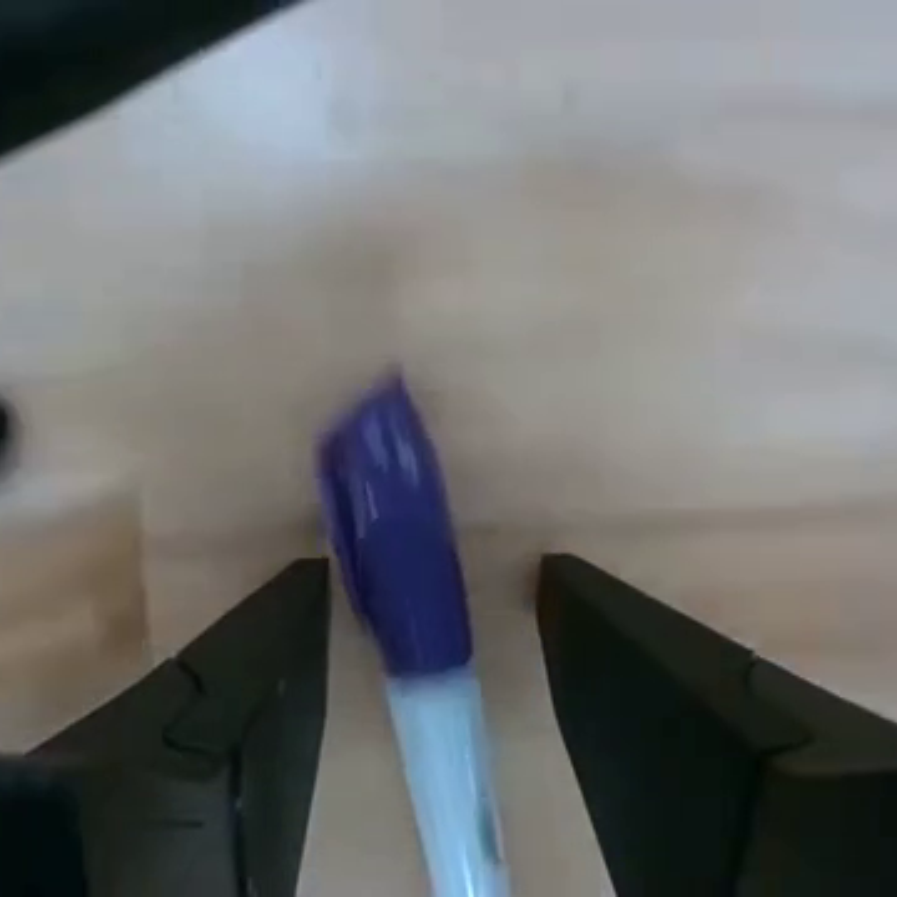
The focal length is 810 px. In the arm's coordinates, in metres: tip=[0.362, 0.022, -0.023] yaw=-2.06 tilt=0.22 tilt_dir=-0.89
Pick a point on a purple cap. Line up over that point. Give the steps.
Purple cap: pixel (374, 502)
Where the gripper would land: (441, 596)
Offset right in the image ~ -0.011 m
Offset up in the image ~ 0.017 m
Image right, in the arm's axes = (cos(yaw), sin(yaw)) = (cos(-2.06), sin(-2.06)) = (-0.470, -0.883)
Image up, in the arm's axes = (-sin(yaw), cos(yaw)) = (0.883, -0.470)
Move = offset right * image right + offset up * image up = -0.011 * (-0.470, -0.883) + 0.017 * (0.883, -0.470) = (0.020, 0.002) m
New position = tip + move = (0.362, 0.022) + (0.020, 0.002) = (0.382, 0.024) m
Length of the move = sqrt(0.020**2 + 0.002**2) = 0.02010 m
Lined up before the move (within 0.02 m)? 0.02010 >= 0.02, so no
